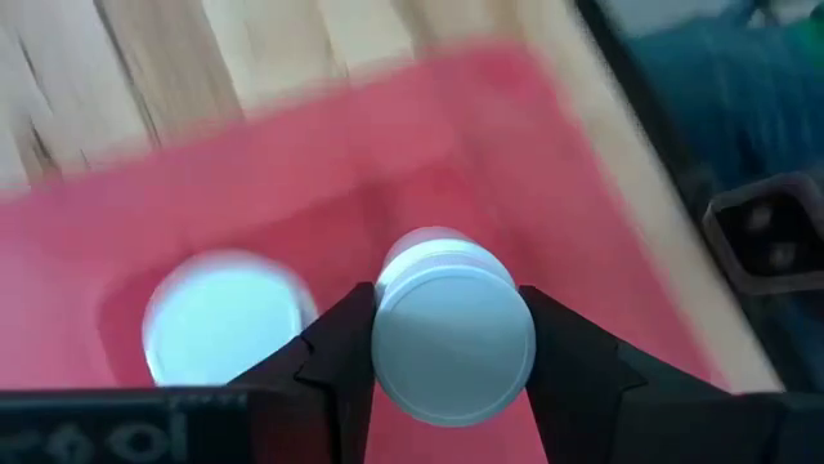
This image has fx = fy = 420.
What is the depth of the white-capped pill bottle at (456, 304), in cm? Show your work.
True size ≈ 4.5 cm
Opposite edges: (448, 427), (461, 235)
Size in pixels = √((461 - 448)² + (427 - 235)²) = 192 px
Distance = focal length · true size / size in pixels = 420 · 4.5 / 192 = 9.8 cm
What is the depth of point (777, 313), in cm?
19.7
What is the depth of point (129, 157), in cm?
17.6
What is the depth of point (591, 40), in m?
0.224
